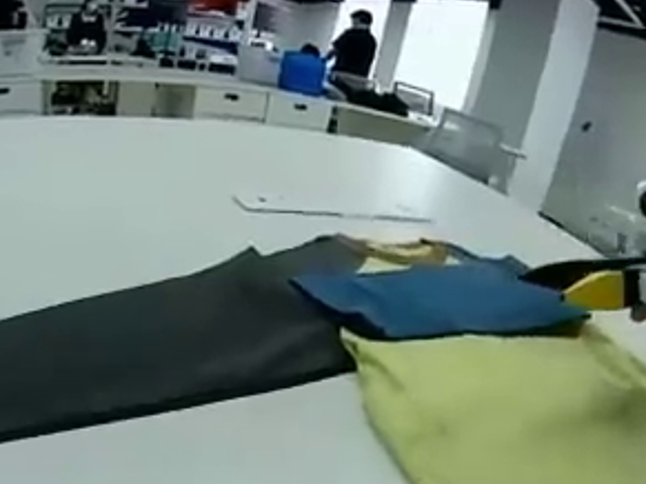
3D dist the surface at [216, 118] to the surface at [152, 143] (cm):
169.3
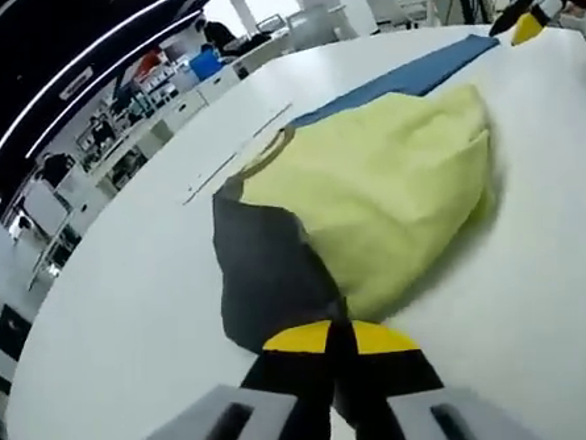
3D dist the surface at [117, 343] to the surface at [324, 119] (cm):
44.6
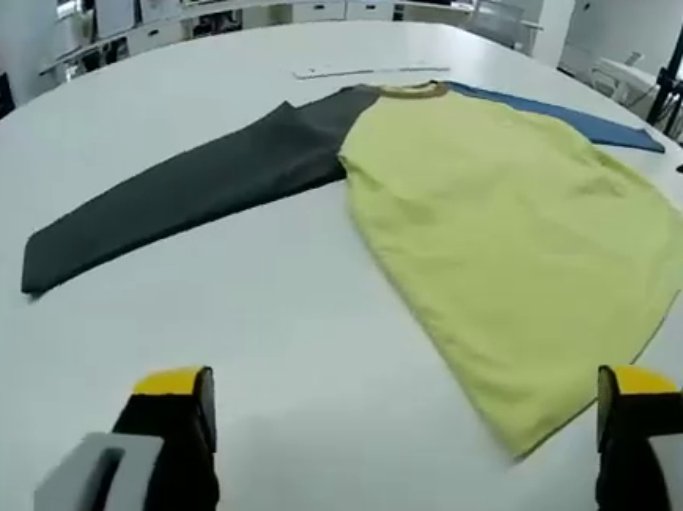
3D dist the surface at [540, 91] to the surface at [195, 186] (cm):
60.6
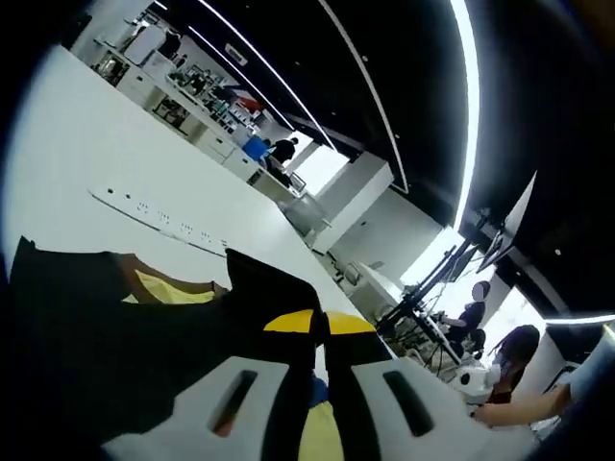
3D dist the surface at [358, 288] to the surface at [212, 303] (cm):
225.6
